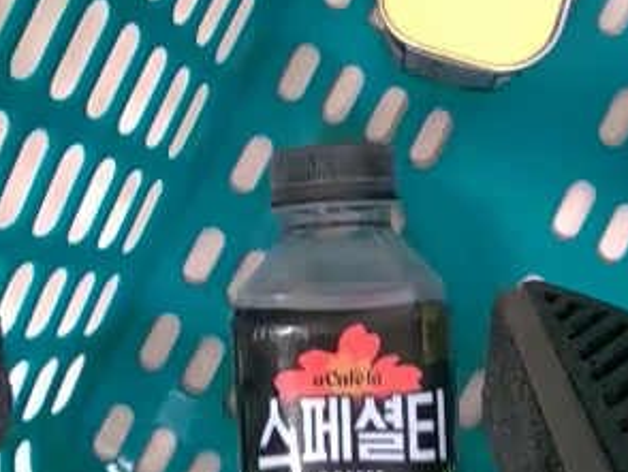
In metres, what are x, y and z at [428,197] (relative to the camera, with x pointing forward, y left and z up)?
(0.299, -0.041, 0.014)

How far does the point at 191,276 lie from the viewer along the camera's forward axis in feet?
0.990

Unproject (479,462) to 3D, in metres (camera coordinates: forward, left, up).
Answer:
(0.293, -0.058, -0.080)

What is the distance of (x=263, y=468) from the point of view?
23.4 centimetres

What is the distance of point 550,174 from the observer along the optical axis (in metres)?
0.297

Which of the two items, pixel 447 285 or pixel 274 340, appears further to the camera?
pixel 447 285

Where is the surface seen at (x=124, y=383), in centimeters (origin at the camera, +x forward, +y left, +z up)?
(30.1, 6.8, -5.3)

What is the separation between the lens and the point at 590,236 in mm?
296

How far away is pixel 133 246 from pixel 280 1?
0.099 metres

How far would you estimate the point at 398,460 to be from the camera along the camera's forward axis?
22.8 cm

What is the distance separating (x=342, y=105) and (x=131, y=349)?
0.381 feet

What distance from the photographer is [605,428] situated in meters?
0.089

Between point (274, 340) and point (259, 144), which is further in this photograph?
point (259, 144)

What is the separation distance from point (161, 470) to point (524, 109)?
0.184m

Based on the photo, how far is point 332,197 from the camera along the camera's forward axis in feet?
0.799

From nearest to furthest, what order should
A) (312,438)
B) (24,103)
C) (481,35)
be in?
(24,103), (312,438), (481,35)

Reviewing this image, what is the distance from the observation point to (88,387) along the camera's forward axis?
0.958 feet

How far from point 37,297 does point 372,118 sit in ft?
0.439

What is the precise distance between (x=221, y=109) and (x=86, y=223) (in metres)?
0.070

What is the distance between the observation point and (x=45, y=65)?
0.608ft

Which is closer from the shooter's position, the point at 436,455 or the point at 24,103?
the point at 24,103

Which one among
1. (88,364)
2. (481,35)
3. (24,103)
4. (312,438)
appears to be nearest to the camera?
(24,103)

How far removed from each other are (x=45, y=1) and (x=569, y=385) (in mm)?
133
